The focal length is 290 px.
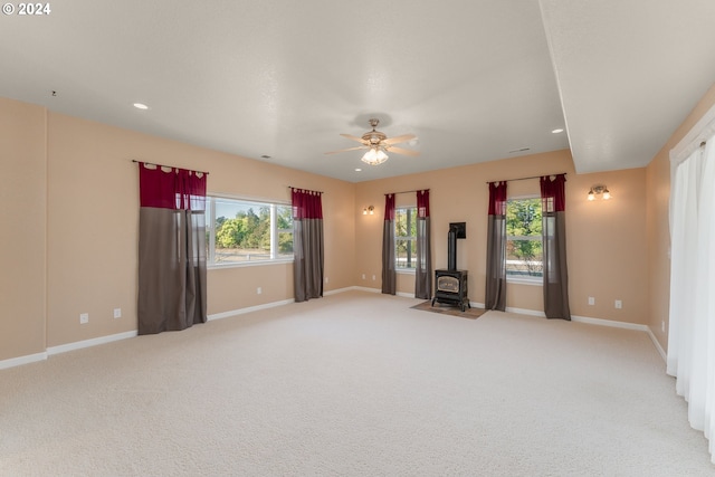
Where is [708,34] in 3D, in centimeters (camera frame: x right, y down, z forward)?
(184, -107, 152)

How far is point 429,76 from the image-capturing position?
2582 mm

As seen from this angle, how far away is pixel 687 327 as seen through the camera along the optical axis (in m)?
2.42

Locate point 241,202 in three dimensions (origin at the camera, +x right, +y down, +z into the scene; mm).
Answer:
(-2128, -658, 5340)

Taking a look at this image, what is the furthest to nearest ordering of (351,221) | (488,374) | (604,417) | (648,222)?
(351,221), (648,222), (488,374), (604,417)

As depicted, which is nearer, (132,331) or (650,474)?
(650,474)

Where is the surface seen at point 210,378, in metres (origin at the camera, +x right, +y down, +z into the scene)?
(-1.43, 1.35, 2.81)

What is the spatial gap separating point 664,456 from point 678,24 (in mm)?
2479

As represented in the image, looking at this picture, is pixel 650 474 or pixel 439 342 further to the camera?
pixel 439 342

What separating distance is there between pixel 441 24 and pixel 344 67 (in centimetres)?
84

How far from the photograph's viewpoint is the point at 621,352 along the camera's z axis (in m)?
3.44

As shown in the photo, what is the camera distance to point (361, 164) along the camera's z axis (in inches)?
223

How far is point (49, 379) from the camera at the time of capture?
279cm

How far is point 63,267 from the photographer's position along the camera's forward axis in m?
3.47

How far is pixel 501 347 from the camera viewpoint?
3.59 m

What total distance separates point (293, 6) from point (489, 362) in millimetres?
3631

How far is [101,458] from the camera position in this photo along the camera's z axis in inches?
70.8

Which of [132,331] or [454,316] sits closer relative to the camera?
[132,331]

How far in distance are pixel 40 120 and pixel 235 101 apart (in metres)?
2.27

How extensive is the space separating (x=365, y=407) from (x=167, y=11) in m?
3.14

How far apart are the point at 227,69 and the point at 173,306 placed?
3.43 metres

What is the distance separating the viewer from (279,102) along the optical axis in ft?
10.2

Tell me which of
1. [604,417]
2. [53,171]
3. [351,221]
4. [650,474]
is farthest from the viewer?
[351,221]
